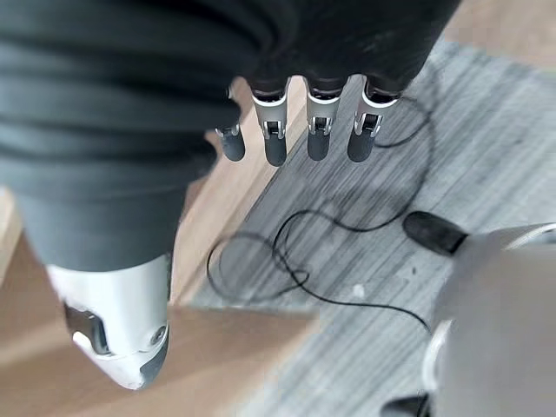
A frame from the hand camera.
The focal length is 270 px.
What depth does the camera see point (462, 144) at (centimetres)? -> 53.4 cm or so.
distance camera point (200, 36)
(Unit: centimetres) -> Point (200, 36) sits about 4.4 cm away.
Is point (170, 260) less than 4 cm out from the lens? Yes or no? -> no
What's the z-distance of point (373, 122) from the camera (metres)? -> Estimated at 0.150 m.
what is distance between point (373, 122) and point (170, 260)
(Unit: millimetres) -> Around 133 mm.
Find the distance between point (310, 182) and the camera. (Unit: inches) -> Approximately 26.1 in.
